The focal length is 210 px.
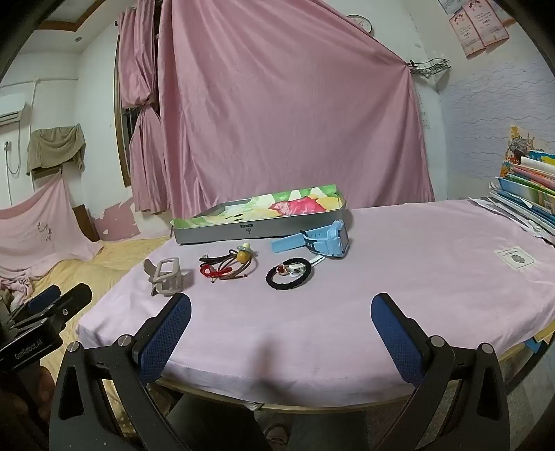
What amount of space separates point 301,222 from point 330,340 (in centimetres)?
21.6

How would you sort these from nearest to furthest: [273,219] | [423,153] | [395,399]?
[395,399]
[273,219]
[423,153]

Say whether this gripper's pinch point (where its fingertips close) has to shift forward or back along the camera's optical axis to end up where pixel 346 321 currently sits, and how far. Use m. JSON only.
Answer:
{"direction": "forward", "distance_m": 0.041}

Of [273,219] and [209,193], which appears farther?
[209,193]

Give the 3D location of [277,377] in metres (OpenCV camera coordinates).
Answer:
(-0.001, 0.103, 0.129)

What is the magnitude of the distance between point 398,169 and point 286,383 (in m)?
1.230

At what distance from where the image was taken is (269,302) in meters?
0.214

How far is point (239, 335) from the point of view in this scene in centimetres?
17.4

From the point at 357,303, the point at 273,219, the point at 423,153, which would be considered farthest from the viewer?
the point at 423,153

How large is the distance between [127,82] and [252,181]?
4.789 feet

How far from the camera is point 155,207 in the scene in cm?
146.2

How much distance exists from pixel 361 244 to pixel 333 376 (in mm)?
216

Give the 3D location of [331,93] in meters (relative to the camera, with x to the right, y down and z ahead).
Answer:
(0.293, -0.780, 0.975)

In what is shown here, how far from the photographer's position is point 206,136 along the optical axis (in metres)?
1.095

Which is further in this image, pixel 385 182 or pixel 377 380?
pixel 385 182

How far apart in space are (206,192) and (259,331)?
108.0cm

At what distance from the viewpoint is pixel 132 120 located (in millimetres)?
1391

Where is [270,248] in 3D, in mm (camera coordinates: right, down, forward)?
(-14, 23, 335)

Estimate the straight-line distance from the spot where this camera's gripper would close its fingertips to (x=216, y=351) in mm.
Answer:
89

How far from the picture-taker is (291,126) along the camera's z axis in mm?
1068

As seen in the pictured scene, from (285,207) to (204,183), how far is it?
0.764 m

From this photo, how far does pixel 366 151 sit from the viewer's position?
41.13 inches

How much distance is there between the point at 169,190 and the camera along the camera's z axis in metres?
1.158

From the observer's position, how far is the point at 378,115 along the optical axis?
3.179 feet

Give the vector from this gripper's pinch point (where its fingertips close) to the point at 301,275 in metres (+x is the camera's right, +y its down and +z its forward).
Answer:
(0.025, 0.011, 0.110)

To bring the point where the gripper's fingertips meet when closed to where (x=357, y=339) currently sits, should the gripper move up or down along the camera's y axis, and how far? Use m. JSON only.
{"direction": "down", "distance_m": 0.048}

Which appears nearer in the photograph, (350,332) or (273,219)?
(350,332)
